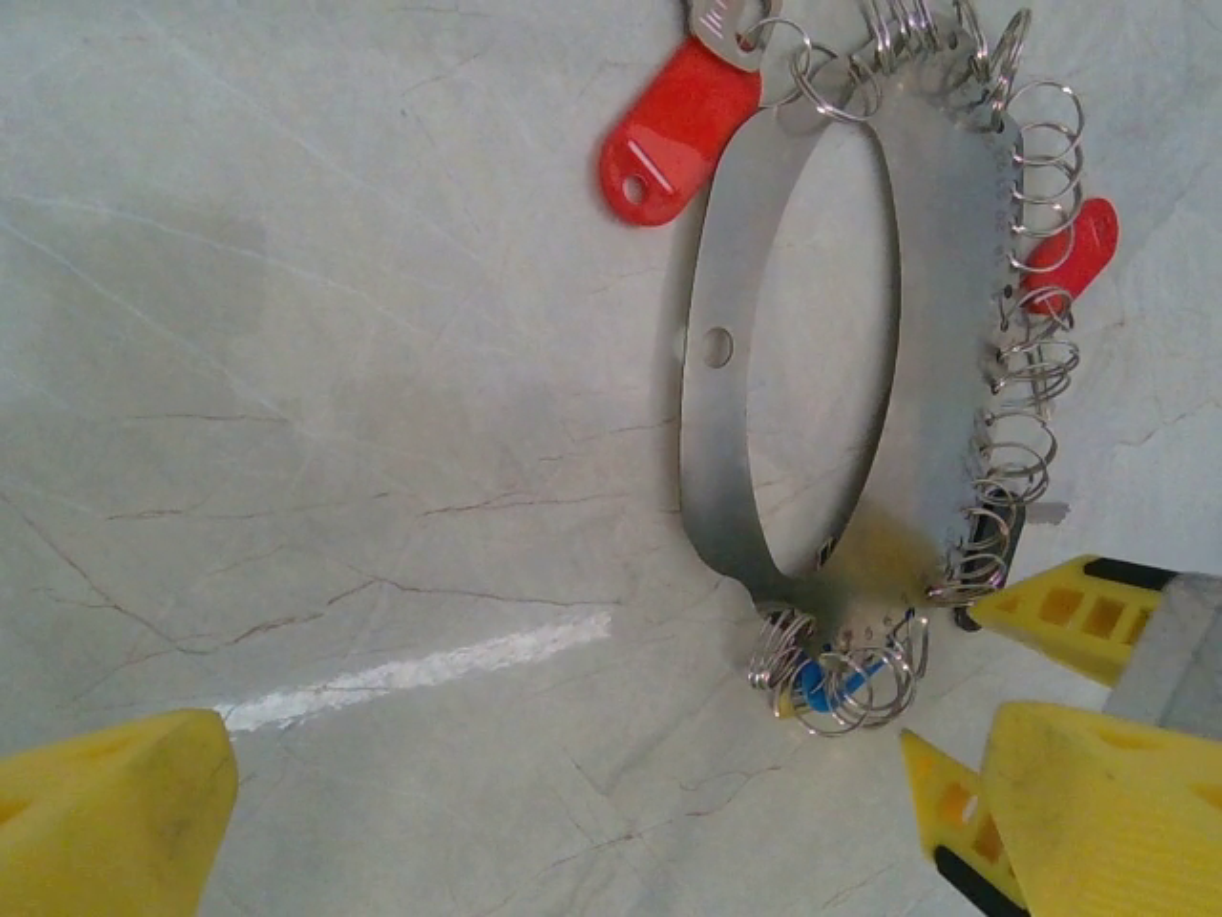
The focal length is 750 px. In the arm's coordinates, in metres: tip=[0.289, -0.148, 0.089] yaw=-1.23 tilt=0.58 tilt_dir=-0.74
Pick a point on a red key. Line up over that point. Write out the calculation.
Red key: at (659, 157)
Spot straight below the gripper: (427, 574)
Error right in the image ≈ 0.052 m
Error up in the image ≈ 0.084 m
Image right, in the arm's axes = (cos(yaw), sin(yaw)) = (cos(-1.23), sin(-1.23)) = (0.334, -0.942)
Image up, in the arm's axes = (-sin(yaw), cos(yaw)) = (0.942, 0.334)
Move = error right * image right + error up * image up = 0.052 * (0.334, -0.942) + 0.084 * (0.942, 0.334) = (0.096, -0.021) m
Goal = tip + move = (0.289, -0.148) + (0.096, -0.021) = (0.385, -0.169) m
Distance to move = sqrt(0.096^2 + (-0.021)^2) = 0.098 m
Lined up before the move (within 0.02 m)? 0.098 >= 0.02, so no
